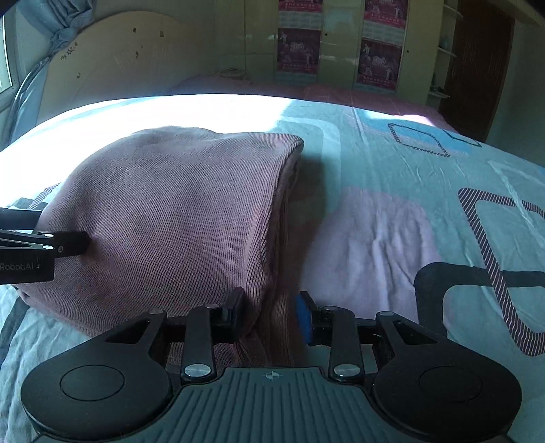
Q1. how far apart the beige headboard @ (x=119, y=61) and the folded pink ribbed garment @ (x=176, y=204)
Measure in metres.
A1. 1.429

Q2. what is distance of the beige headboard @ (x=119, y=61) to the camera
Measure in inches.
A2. 36.7

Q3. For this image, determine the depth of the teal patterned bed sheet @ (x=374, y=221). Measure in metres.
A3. 0.170

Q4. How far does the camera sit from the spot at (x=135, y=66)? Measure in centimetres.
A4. 106.3

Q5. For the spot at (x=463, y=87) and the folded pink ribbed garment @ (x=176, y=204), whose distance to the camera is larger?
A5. spot at (x=463, y=87)

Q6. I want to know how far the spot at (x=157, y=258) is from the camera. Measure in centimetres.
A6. 11.7

